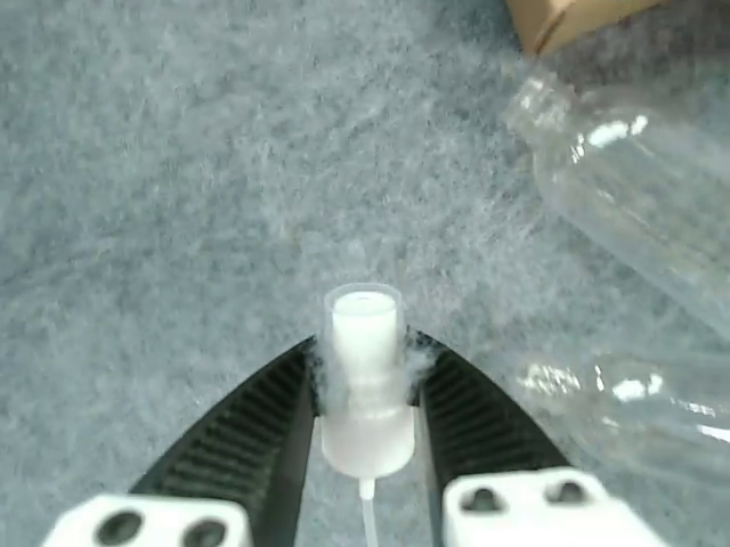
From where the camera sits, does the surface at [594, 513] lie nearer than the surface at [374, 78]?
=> Yes
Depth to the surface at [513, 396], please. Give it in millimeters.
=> 183 mm
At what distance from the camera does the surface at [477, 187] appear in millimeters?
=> 174 mm
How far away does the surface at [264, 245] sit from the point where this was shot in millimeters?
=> 187 mm
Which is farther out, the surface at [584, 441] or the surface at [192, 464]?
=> The surface at [584, 441]
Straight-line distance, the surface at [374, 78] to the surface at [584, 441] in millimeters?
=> 145 mm
